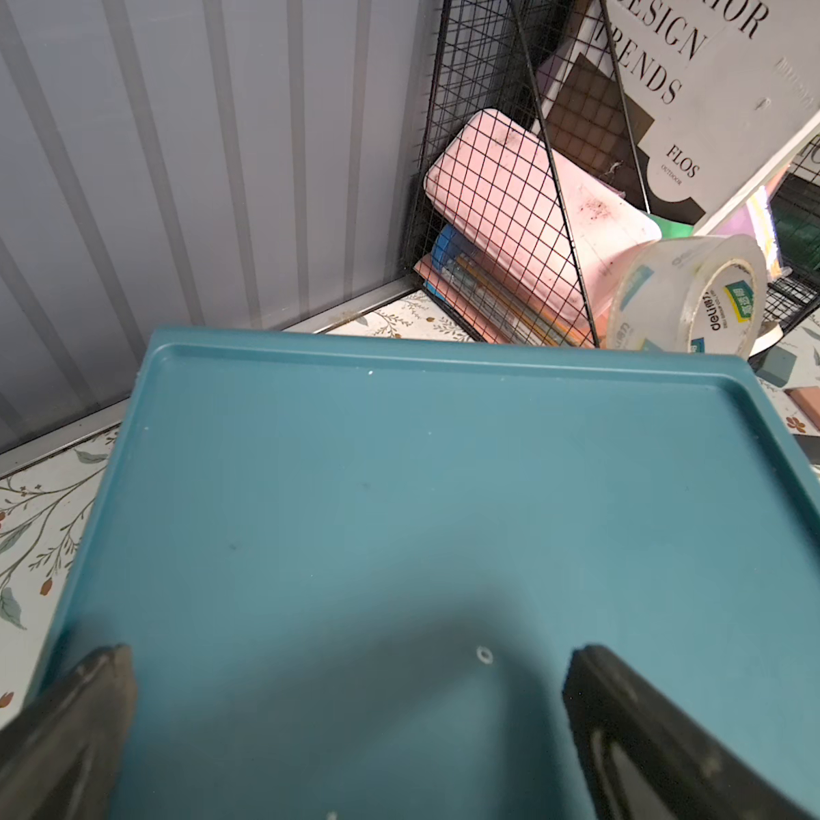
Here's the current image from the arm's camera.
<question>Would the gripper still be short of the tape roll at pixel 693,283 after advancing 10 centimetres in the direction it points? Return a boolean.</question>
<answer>true</answer>
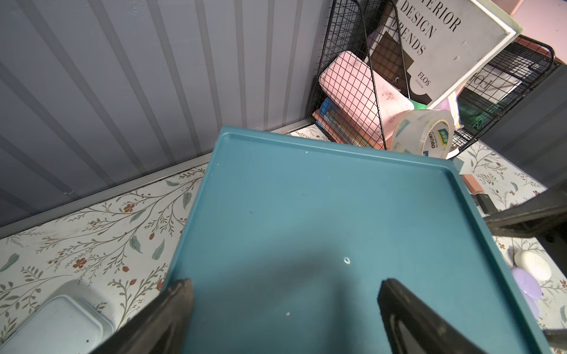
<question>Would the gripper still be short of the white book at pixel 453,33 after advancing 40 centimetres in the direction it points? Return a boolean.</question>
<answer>false</answer>
